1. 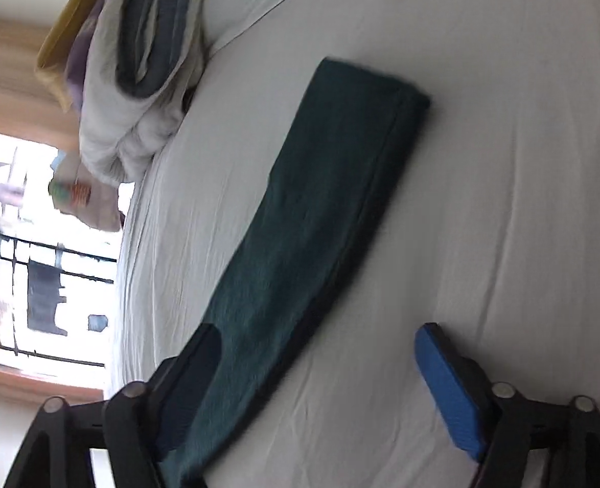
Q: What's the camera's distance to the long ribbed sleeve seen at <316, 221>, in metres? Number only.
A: 0.16
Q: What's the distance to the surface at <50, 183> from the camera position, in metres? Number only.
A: 1.73
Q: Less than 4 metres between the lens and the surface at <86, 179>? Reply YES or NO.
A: YES.
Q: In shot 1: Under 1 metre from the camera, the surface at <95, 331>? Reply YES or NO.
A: NO.
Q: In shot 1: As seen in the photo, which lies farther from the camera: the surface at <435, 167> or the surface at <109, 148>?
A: surface at <109, 148>
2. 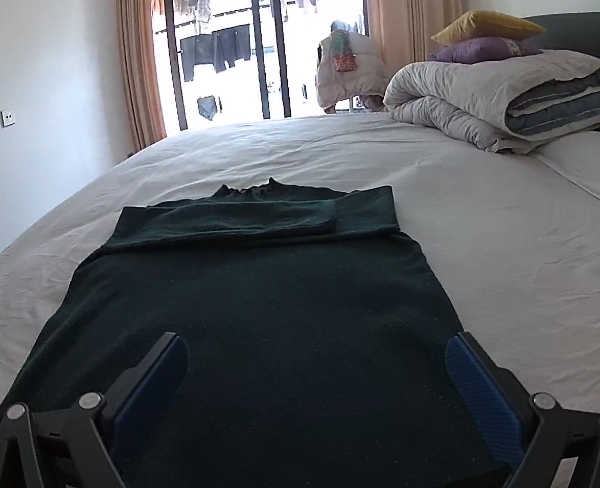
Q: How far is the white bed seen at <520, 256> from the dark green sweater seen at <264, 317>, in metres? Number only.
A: 0.34
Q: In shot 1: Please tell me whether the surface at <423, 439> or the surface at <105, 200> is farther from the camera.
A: surface at <105, 200>
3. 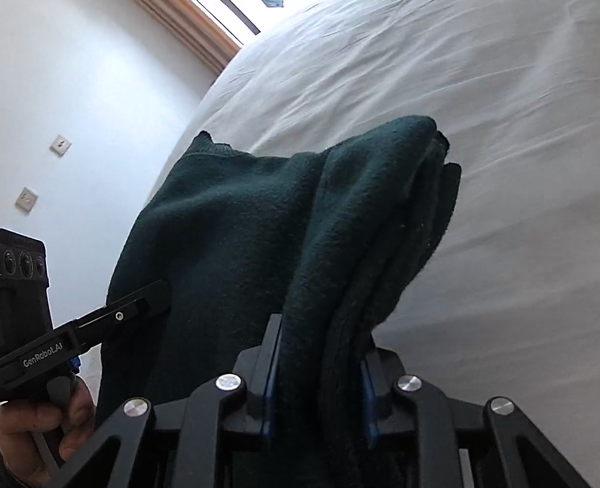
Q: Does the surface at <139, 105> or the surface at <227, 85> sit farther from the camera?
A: surface at <139, 105>
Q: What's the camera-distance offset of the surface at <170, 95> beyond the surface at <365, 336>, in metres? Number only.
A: 1.63
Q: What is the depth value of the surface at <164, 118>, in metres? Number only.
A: 1.66
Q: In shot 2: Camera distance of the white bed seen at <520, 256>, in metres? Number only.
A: 0.35
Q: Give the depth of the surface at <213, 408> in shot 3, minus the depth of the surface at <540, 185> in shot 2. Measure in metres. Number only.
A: -0.52
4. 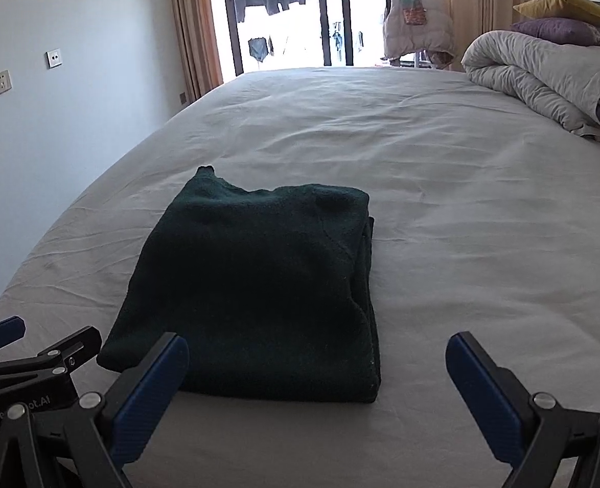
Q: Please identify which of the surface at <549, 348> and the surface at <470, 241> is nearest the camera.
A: surface at <549, 348>
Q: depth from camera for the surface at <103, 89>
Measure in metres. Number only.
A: 1.31
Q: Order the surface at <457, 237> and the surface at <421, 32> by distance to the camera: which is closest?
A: surface at <457, 237>
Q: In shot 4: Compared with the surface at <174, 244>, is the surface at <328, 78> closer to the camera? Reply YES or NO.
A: NO.
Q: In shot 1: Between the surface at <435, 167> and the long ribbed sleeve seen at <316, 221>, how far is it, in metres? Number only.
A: 0.07
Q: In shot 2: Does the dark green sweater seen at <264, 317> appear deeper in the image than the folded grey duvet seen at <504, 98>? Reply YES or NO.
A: NO.
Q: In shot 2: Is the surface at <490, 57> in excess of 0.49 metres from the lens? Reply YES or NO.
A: YES.
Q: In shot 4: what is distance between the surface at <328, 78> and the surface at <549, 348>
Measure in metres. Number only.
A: 1.28
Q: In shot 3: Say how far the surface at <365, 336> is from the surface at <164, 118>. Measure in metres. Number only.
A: 1.94
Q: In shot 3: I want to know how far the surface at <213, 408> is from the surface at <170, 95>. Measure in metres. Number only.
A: 2.11
